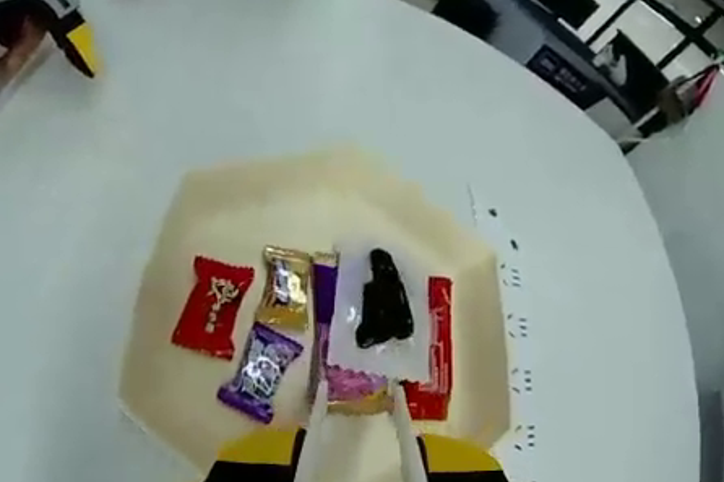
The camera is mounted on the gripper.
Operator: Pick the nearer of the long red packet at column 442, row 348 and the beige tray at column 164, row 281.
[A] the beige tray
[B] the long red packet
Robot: [A] the beige tray
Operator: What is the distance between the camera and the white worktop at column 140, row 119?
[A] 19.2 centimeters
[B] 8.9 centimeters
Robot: [A] 19.2 centimeters
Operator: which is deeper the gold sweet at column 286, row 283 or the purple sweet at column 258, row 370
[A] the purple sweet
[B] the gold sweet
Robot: [B] the gold sweet
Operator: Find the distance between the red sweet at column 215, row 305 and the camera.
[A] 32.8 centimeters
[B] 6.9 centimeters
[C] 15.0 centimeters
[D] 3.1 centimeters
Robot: [C] 15.0 centimeters
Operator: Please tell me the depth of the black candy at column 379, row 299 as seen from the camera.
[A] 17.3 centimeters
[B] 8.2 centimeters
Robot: [A] 17.3 centimeters
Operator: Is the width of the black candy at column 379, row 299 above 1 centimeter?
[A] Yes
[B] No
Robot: [A] Yes
